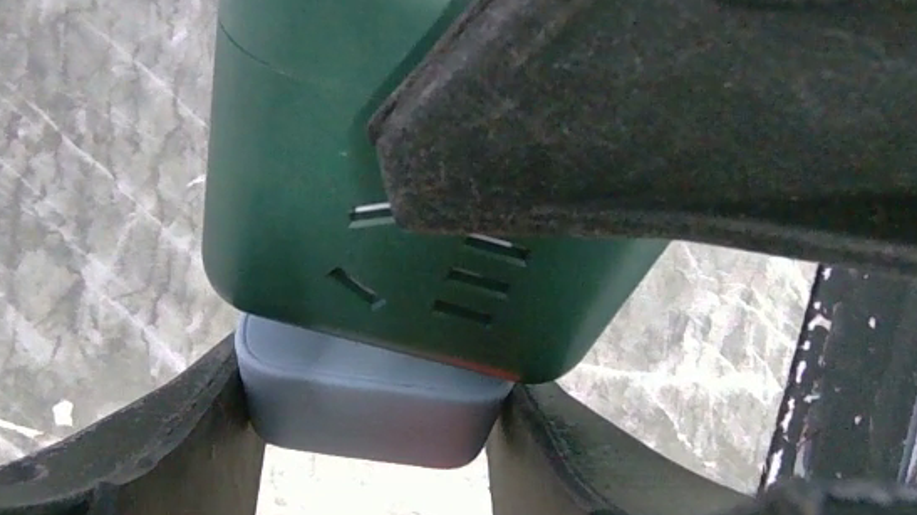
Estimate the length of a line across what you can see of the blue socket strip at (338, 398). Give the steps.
Actual size ~ 4.1 cm
Endpoints: (241, 375), (487, 434)
Size in pixels = sqrt((487 - 241)**2 + (434 - 375)**2) = 253 px
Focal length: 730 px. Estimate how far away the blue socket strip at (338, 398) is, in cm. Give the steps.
Distance = focal length * actual size / size in pixels = 730 * 4.1 / 253 = 11.8 cm
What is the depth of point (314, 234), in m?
0.086
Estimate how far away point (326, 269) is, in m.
0.090
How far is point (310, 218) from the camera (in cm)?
8.4
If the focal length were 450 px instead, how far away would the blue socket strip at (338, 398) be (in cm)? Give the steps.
Distance = focal length * actual size / size in pixels = 450 * 4.1 / 253 = 7.3 cm
